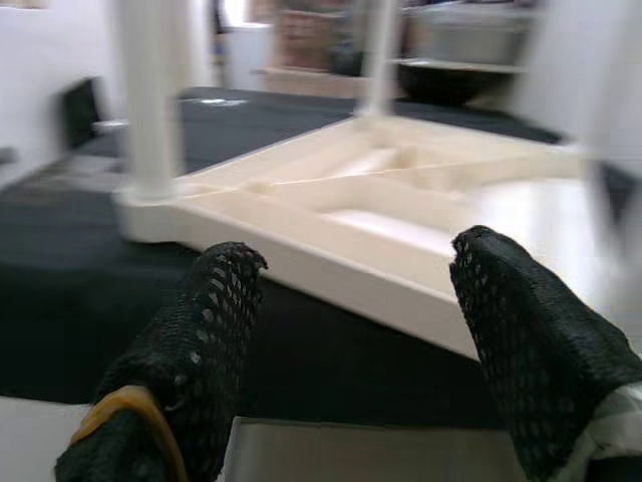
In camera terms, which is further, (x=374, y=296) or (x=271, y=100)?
(x=271, y=100)

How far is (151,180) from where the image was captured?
29.1cm

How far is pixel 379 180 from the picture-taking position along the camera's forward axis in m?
0.367

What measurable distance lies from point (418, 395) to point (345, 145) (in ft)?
1.190

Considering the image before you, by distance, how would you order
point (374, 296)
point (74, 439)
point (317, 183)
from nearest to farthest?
point (74, 439), point (374, 296), point (317, 183)

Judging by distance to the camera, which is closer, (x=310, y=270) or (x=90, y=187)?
(x=310, y=270)

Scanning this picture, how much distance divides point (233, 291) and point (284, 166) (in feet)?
1.184

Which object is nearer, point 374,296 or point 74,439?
point 74,439

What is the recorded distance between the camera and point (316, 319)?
0.833 feet

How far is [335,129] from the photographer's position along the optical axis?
0.578m

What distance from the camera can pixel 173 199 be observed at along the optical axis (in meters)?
0.302

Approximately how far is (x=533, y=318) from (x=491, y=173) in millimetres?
442

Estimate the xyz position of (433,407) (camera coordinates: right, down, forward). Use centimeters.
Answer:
(6.9, 10.6, 25.2)

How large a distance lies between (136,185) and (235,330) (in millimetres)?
247

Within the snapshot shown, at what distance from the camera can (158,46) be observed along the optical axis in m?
0.260

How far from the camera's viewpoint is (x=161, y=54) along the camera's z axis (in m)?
0.267

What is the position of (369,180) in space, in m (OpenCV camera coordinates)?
(0.042, -0.051, 0.368)

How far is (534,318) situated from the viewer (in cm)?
6.5

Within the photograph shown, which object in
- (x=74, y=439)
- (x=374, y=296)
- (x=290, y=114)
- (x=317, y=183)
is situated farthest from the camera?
(x=290, y=114)

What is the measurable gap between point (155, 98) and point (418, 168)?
248mm

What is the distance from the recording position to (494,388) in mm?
78

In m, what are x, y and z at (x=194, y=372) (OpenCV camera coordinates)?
(-0.020, 0.020, 0.061)

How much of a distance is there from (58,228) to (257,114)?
49.5 centimetres
